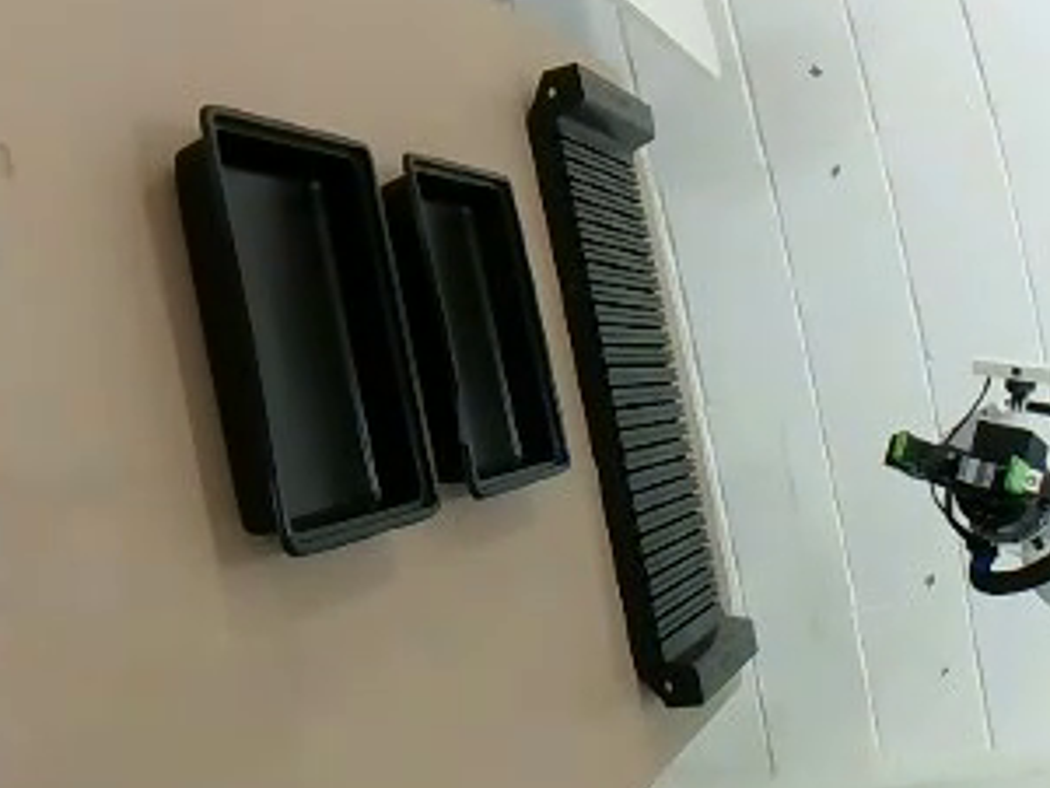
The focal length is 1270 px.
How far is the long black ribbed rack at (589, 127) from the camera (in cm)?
92.7
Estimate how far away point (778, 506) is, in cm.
210.0
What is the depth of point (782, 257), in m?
2.02
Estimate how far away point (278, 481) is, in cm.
51.1
